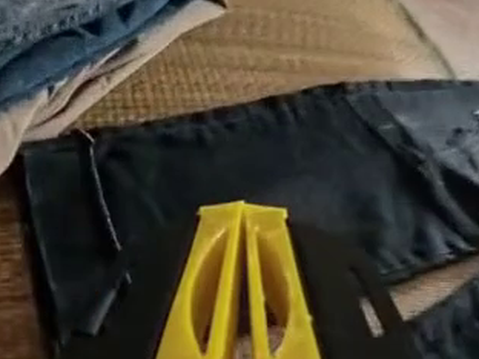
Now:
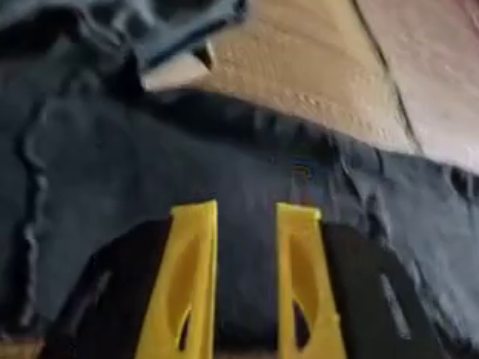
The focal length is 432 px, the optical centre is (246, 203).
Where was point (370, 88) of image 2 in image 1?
[377, 10]
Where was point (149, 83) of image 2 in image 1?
[180, 23]
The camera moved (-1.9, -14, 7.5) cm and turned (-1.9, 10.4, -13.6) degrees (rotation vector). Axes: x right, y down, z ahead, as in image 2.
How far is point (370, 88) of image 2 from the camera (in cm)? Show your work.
In image 1: (377, 10)
Lens distortion: too large to triangulate
Estimated depth ≈ 68.8 cm
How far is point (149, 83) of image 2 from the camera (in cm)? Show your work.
In image 1: (180, 23)
Lens distortion: too large to triangulate
Estimated depth ≈ 37.7 cm
